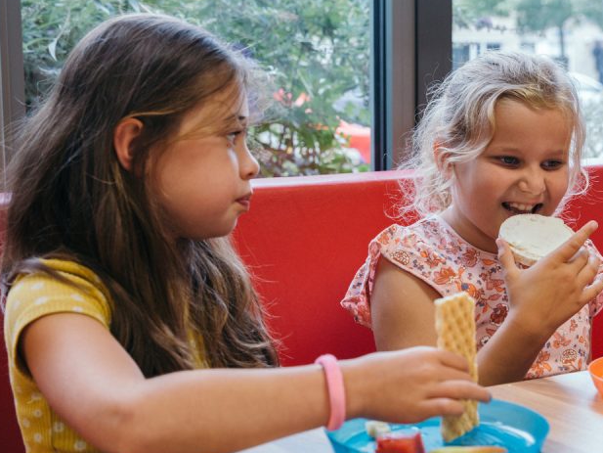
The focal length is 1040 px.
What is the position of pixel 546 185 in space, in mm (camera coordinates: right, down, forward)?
(401, -67, 1682)

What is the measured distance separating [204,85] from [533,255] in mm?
576

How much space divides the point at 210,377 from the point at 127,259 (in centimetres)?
34

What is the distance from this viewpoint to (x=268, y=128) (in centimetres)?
239

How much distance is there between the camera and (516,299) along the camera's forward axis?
1490 millimetres

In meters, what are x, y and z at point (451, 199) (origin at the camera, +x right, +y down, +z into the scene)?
(0.27, -0.05, 1.88)

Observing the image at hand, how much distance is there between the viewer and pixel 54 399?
1028mm

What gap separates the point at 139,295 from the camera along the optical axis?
126 centimetres

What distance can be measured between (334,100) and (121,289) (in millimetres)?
1333

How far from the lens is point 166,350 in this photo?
4.03ft

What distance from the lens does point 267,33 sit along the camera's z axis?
7.75 ft

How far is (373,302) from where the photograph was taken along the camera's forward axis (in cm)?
173

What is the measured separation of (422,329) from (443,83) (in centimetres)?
59

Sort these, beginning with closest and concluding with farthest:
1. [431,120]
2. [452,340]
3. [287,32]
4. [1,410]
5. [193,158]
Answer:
[452,340], [193,158], [1,410], [431,120], [287,32]

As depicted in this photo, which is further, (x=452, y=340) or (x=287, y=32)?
(x=287, y=32)

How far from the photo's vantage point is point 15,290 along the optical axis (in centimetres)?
116

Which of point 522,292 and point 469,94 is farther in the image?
point 469,94

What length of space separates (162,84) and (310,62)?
3.92 ft

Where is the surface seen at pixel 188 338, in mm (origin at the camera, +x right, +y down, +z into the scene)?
(-148, 146, 1361)

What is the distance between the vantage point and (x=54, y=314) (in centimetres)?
109

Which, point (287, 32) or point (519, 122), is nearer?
point (519, 122)

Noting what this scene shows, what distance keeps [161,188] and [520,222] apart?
0.63 m

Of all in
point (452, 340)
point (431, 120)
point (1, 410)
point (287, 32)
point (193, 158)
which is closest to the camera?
point (452, 340)
